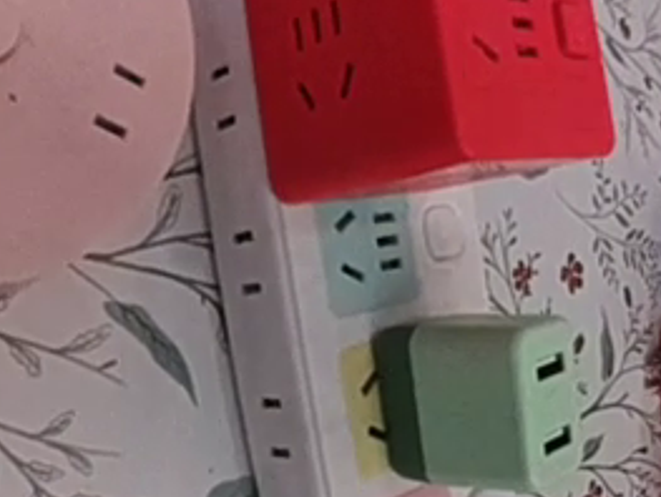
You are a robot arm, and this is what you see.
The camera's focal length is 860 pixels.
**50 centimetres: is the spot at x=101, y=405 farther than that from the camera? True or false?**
false

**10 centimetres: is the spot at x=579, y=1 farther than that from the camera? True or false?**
true

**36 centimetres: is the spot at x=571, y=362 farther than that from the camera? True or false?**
false

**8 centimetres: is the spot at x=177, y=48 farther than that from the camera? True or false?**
true

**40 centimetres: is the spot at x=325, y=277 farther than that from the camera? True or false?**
false

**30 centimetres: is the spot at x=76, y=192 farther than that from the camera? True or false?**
false

